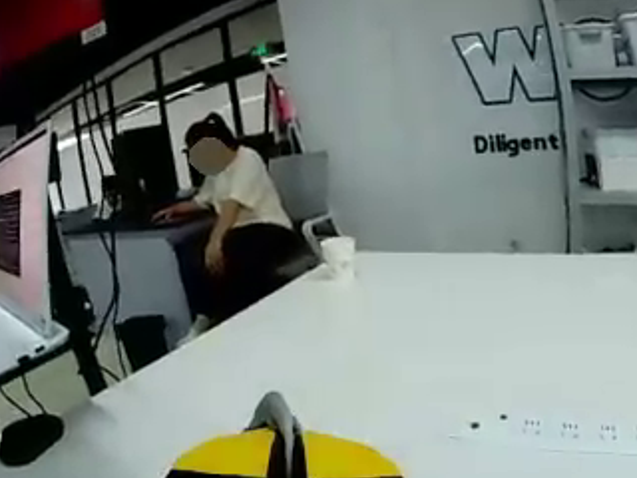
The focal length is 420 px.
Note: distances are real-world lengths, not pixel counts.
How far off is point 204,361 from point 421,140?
7.270 feet

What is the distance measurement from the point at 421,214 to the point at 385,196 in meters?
0.257

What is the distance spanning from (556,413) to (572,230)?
5.457 feet

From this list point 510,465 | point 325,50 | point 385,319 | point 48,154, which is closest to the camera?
point 510,465

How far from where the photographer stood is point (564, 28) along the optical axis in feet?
5.123

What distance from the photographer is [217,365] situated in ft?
1.906

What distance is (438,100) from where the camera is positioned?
239.2cm

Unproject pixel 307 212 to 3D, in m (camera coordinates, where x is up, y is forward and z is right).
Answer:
(0.152, 2.386, -0.061)

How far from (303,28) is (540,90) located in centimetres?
153.8

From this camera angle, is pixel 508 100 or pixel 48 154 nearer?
pixel 48 154

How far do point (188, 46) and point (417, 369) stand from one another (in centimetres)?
417.6

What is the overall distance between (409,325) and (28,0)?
0.652 metres

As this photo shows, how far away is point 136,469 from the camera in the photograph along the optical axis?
359 mm

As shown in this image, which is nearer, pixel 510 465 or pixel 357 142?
pixel 510 465

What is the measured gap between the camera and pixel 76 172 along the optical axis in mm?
4849

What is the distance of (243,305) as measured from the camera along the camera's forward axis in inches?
76.90

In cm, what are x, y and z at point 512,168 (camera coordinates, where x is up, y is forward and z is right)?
(41.7, 230.9, 116.7)

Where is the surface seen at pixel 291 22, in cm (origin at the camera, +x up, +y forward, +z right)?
(144.0, 254.3, -15.2)

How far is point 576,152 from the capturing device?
63.20 inches

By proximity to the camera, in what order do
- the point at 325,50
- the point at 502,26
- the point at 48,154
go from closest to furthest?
the point at 48,154 < the point at 502,26 < the point at 325,50

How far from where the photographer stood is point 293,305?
0.777 m

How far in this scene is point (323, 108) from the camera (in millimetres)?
2648

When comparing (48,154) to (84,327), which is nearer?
(48,154)
